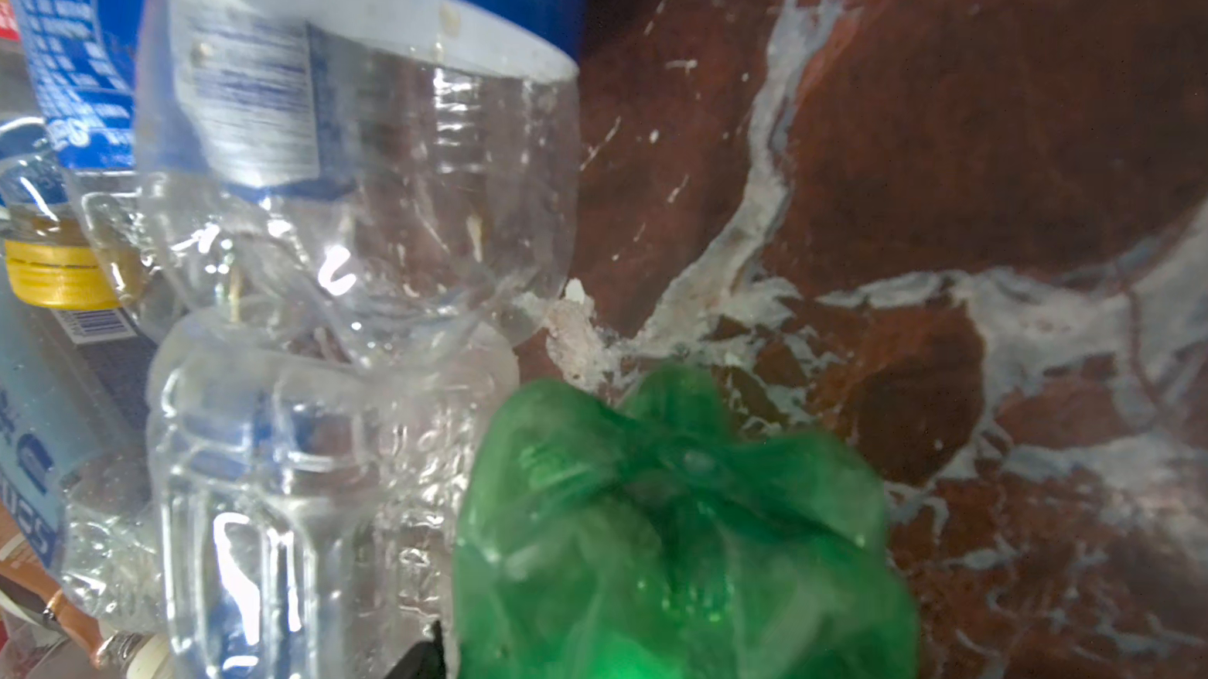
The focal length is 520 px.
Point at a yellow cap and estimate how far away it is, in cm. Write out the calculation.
Location: (56, 276)
Edges: (59, 309), (64, 245)
Span in pixels = sqrt((64 - 59)^2 + (309 - 245)^2) = 64 px
Actual span: about 1.7 cm
Distance from the camera = focal length * actual span / span in pixels = 520 * 1.7 / 64 = 13.8 cm
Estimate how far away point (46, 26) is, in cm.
9.8
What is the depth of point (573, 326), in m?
0.114
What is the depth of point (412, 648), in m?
0.088
